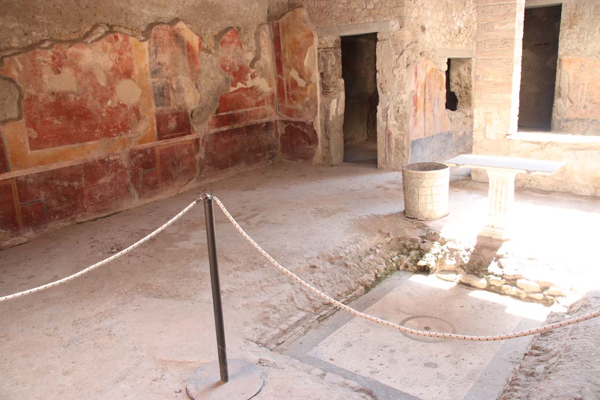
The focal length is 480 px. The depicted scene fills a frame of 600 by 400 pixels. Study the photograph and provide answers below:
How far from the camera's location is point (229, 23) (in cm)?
696

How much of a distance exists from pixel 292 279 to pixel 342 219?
139 centimetres

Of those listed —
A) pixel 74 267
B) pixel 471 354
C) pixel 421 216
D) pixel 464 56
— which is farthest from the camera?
pixel 464 56

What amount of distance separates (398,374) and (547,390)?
100 cm

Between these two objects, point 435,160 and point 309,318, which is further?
point 435,160

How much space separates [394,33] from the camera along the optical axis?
265 inches

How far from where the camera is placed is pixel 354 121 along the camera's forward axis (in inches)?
412

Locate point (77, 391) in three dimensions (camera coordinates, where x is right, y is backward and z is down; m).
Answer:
(-1.20, -2.59, 1.03)

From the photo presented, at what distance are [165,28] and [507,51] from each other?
4.19 meters

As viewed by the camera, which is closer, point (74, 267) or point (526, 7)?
point (74, 267)

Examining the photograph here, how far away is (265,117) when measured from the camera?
7.84m

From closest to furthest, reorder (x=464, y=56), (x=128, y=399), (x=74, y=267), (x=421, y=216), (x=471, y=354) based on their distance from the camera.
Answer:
(x=128, y=399)
(x=471, y=354)
(x=74, y=267)
(x=421, y=216)
(x=464, y=56)

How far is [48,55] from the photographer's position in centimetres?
500

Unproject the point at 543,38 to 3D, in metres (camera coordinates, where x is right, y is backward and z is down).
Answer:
(5.29, -10.49, -3.50)

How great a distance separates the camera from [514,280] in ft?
13.4

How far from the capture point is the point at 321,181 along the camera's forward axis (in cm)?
686

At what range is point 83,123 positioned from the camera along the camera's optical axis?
537cm

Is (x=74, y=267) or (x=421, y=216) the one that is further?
(x=421, y=216)

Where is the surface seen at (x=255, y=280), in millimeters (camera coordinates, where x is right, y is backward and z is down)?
(-361, -3939, 660)

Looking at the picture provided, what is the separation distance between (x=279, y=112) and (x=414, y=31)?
2.49 meters

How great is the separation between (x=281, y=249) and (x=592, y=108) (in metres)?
7.42

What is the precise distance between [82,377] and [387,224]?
3234 mm

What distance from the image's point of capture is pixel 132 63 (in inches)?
227
